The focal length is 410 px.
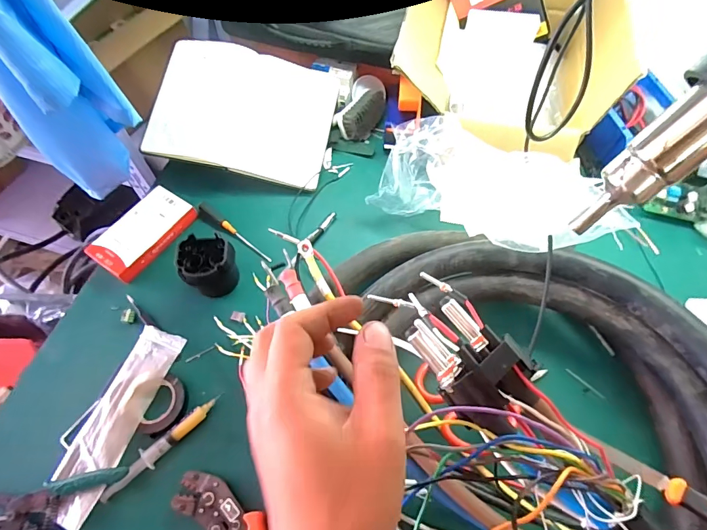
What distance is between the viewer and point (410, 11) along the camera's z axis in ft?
2.103

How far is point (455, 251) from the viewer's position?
533 mm

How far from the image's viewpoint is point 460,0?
715 millimetres

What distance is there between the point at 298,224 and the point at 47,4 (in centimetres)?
38.5

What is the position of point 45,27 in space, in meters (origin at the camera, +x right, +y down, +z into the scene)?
(-0.349, -0.269, 0.469)

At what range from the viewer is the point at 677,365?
46.5cm

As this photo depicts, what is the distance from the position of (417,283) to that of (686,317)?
297mm

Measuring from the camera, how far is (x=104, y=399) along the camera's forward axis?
1.667ft

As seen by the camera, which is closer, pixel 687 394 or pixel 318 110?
pixel 687 394

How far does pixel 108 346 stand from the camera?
585 millimetres

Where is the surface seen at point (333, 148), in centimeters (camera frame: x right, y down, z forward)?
(-3.6, -20.3, 71.9)

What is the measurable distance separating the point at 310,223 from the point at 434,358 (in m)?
0.406

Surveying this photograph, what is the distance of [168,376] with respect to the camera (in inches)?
20.41

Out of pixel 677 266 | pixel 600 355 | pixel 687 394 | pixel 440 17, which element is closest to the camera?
pixel 687 394

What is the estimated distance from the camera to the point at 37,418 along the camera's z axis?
0.542 m

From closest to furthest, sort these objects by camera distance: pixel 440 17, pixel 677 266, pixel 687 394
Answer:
pixel 687 394 < pixel 677 266 < pixel 440 17

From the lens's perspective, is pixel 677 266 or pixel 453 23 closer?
pixel 677 266

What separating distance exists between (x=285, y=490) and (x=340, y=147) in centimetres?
62.3

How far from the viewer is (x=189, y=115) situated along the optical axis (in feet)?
2.215

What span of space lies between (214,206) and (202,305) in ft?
0.554

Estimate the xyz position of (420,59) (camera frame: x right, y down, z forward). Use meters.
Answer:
(0.100, -0.308, 0.618)

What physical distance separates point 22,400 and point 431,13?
81.4 cm

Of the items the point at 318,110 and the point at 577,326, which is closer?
the point at 577,326
